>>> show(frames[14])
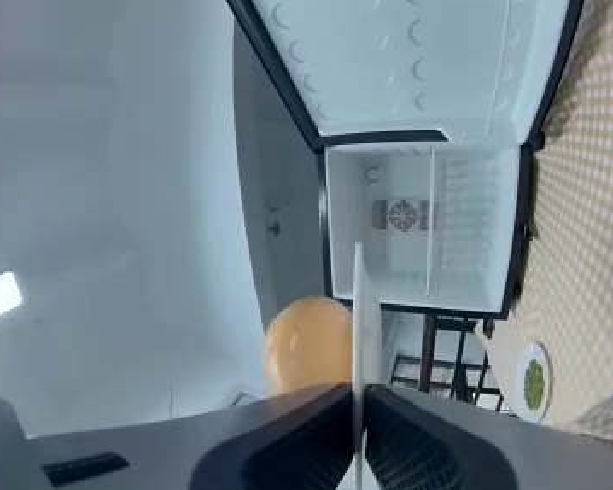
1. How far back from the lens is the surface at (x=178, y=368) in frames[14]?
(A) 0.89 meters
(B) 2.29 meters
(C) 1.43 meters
(B) 2.29 meters
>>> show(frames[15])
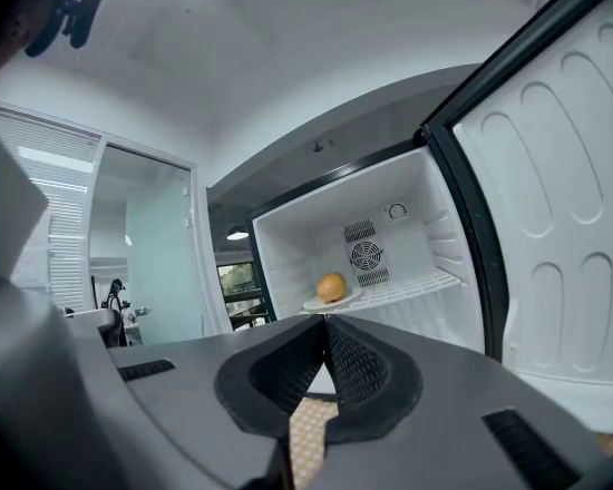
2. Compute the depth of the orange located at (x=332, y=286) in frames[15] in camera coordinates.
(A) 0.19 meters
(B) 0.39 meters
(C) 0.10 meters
(B) 0.39 meters
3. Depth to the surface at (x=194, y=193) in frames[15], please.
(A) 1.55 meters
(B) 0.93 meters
(A) 1.55 meters
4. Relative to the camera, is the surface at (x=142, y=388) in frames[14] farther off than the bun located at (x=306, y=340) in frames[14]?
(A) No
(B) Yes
(B) Yes
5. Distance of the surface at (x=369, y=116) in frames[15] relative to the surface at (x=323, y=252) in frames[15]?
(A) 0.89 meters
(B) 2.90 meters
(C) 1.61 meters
(B) 2.90 meters
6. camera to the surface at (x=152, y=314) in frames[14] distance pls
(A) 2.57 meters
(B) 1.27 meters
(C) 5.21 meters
(A) 2.57 meters
